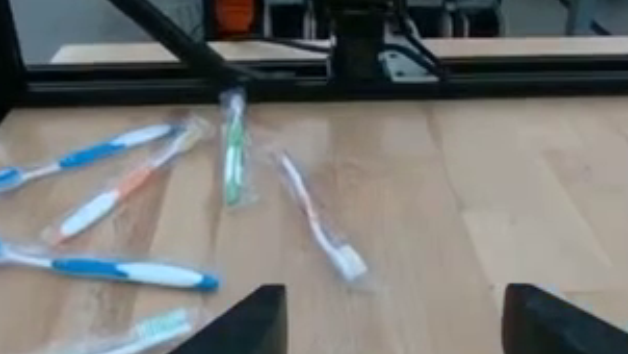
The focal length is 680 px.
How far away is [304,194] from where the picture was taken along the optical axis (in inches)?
21.54

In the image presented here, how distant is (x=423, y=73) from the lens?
70.8cm

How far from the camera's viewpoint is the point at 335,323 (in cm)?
41.9

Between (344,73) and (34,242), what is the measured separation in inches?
13.73

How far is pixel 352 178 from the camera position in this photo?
57.3cm

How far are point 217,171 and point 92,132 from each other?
15.1cm

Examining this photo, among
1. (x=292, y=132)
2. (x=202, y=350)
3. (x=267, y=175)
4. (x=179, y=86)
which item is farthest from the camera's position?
(x=179, y=86)

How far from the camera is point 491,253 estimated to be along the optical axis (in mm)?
479

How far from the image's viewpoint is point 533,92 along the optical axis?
70.6 cm

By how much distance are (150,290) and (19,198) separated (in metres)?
0.17

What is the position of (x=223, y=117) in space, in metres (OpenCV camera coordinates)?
(-0.088, -0.057, 0.663)

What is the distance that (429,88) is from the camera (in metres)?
0.70

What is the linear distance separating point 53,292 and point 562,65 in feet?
1.88

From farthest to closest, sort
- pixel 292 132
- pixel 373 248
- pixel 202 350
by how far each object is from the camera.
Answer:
pixel 292 132
pixel 373 248
pixel 202 350

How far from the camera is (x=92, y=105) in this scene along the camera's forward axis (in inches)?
27.52

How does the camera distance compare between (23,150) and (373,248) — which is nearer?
(373,248)

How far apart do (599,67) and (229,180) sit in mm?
441

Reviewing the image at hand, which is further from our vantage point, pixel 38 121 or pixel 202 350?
pixel 38 121

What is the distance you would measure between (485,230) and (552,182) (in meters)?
0.10

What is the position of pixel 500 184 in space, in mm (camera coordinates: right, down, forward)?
(156, 6, 560)

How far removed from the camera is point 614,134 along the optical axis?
2.088 feet

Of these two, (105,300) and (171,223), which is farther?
(171,223)

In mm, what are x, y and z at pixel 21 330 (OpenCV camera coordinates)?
(-181, 95, 417)
